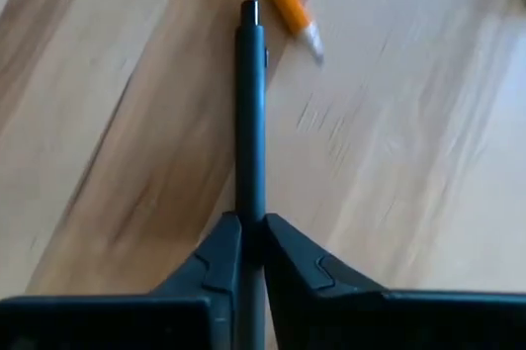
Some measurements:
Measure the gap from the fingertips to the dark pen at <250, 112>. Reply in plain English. I estimate 1.6 inches.
